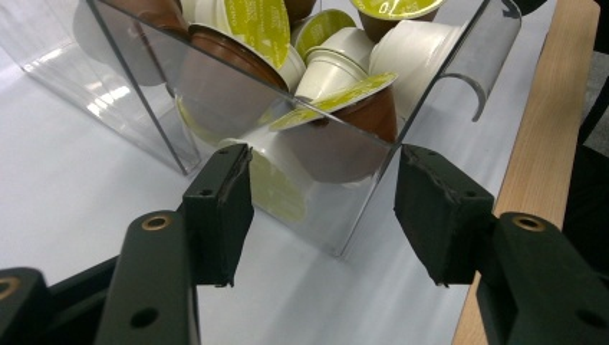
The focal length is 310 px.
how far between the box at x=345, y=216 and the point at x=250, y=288 6.5 cm
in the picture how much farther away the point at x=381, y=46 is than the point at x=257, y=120 3.0 cm
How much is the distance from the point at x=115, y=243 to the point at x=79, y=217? 3.1 cm
